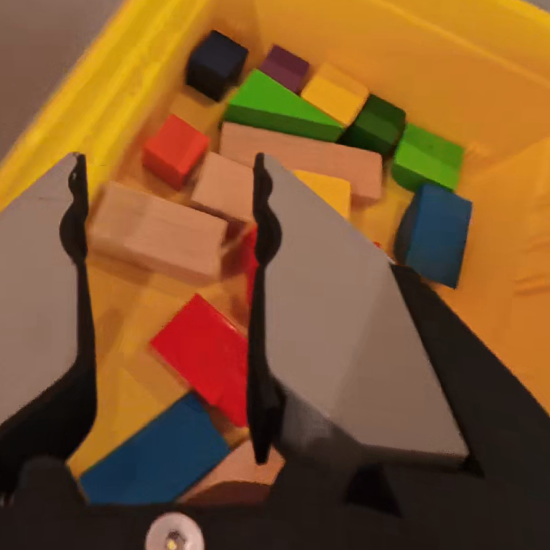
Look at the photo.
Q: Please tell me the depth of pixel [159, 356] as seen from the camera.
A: Roughly 24.5 cm
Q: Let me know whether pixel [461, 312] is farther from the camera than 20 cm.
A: Yes
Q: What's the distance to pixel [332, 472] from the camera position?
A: Roughly 7.3 cm
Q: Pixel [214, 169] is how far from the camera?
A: Roughly 24.4 cm
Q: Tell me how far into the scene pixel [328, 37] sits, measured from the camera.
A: Roughly 26.5 cm
